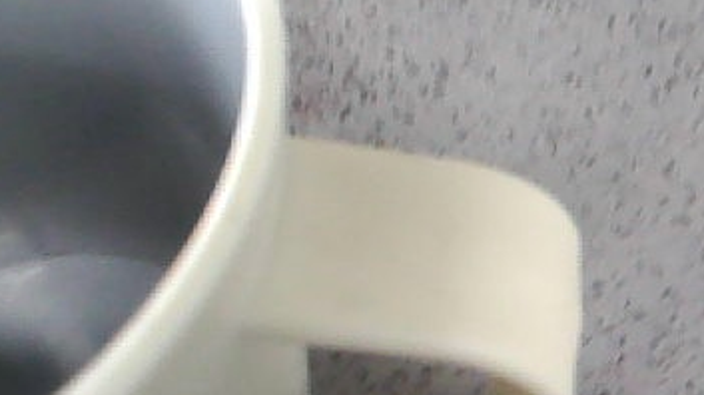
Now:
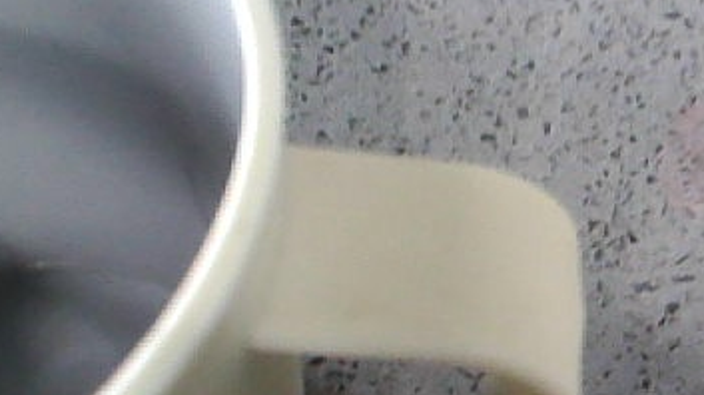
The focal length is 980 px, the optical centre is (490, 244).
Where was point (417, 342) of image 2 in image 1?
moved
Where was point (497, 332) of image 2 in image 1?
moved
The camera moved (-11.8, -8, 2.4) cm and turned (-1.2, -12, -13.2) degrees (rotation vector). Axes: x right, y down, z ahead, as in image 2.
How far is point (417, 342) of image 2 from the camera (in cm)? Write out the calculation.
Match in image 1: it moved, so can't triangulate
Estimated depth ~ 8.3 cm
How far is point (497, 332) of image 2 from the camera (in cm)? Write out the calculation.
Match in image 1: it moved, so can't triangulate
Estimated depth ~ 8.6 cm
